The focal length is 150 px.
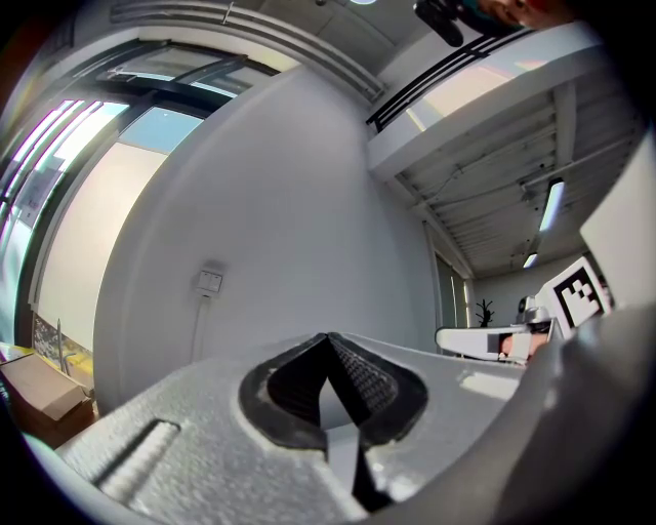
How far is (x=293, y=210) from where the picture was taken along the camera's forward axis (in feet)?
2.29

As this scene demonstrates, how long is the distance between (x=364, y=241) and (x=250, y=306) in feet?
2.36

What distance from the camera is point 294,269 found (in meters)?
0.64

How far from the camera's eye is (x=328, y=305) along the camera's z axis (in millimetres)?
684

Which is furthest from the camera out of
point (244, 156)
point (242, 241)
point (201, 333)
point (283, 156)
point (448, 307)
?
point (448, 307)

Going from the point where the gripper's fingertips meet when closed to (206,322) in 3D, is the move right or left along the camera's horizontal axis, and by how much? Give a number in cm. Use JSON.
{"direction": "left", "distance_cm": 40.0}

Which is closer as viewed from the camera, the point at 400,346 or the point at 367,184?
the point at 400,346

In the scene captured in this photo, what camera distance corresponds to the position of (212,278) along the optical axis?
1.481 feet

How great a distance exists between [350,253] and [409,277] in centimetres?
68.0

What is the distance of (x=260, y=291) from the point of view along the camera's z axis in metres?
0.54

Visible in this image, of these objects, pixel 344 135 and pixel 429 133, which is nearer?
pixel 429 133

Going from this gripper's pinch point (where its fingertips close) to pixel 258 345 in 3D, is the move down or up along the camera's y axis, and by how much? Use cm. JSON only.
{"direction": "down", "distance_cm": 25.0}

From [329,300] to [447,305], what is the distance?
2.65 meters

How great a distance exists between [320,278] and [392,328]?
608 mm

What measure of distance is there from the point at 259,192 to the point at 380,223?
0.85 m

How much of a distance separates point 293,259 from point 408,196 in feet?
4.67

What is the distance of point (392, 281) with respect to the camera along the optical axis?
1018 millimetres

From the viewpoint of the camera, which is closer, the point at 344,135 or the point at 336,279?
the point at 336,279

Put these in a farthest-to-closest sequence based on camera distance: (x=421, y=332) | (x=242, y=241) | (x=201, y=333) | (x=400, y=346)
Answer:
(x=421, y=332), (x=400, y=346), (x=242, y=241), (x=201, y=333)

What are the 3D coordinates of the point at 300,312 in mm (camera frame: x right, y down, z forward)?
(-106, 213, 604)

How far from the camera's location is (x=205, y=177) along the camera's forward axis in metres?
0.49

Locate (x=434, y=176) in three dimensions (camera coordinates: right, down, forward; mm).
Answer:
(1160, -900, 1361)

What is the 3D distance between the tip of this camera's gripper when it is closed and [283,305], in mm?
512

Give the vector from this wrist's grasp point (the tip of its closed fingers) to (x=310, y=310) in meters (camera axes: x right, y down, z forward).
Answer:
(-0.079, 0.158, 0.518)

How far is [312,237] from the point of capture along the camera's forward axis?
0.72 meters

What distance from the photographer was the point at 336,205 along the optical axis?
872mm

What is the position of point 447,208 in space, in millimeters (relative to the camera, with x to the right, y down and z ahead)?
(1650, -702, 1750)
